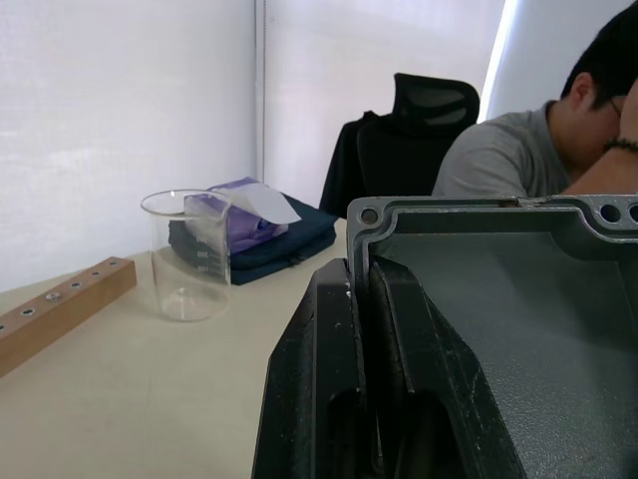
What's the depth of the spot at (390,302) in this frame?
6.9 centimetres

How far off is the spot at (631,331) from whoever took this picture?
10.4 centimetres

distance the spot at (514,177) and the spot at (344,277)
80.7 centimetres

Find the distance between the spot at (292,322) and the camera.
7.2 centimetres

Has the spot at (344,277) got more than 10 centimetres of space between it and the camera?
no

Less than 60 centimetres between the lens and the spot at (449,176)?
no

